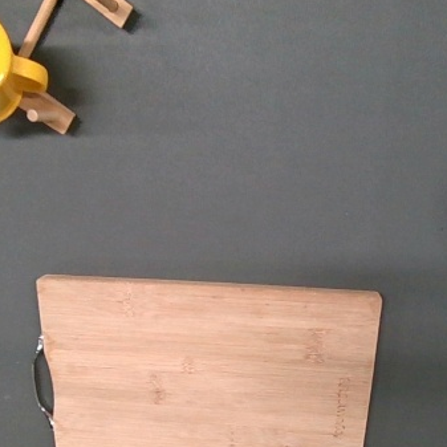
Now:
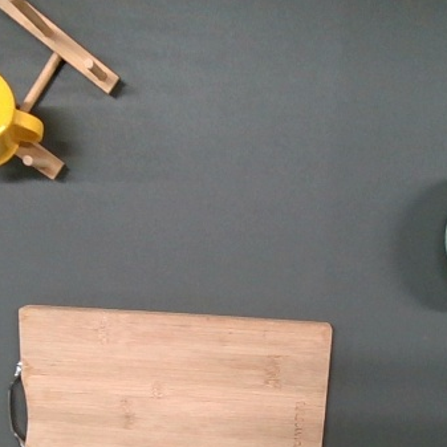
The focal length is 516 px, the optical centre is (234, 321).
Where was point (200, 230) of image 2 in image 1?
[233, 188]
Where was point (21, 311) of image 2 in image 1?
[39, 282]
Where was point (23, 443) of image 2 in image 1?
[51, 417]
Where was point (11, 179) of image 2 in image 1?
[17, 134]
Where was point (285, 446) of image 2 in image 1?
[327, 423]
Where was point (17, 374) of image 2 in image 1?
[40, 348]
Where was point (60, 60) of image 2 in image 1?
out of view
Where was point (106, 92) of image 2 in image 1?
[119, 25]
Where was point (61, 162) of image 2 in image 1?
[72, 113]
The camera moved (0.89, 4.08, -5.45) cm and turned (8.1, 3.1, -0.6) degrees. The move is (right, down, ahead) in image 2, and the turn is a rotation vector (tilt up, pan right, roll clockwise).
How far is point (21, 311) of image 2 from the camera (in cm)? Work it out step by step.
In image 1: (39, 282)
Lens distortion: small
With the camera's turn undone = (39, 282) rotated by (-8.1, -3.1, 0.6) degrees = (7, 353)
Shift in y = 353 - 311 = 42 px
Pixels from centre = 353 - 321 = 32 px
Depth = (focal length * move down - pixels from centre * move ahead) / shift = (516 * 4.08 - 32 * (-5.45)) / 42 = (2105.28 - (-174.4)) / 42 = 2279.68 / 42 = 54.3 cm
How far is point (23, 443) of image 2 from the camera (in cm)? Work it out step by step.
In image 1: (51, 417)
Lens distortion: small
With the camera's turn undone = (51, 417) rotated by (-8.1, -3.1, 0.6) degrees = (10, 496)
Shift in y = 496 - 443 = 53 px
Pixels from centre = 496 - 321 = 175 px
Depth = (focal length * move down - pixels from centre * move ahead) / shift = (516 * 4.08 - 175 * (-5.45)) / 53 = (2105.28 - (-953.75)) / 53 = 3059.03 / 53 = 57.7 cm
